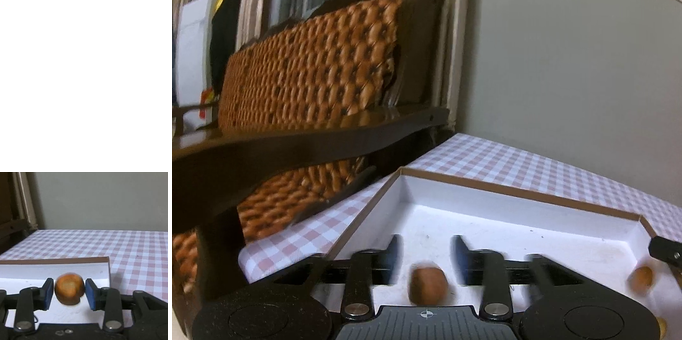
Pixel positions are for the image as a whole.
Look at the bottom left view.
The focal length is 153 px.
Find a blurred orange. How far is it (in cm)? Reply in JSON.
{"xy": [69, 288], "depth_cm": 12.5}
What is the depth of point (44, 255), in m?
0.40
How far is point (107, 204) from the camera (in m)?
0.51
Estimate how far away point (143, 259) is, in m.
0.30
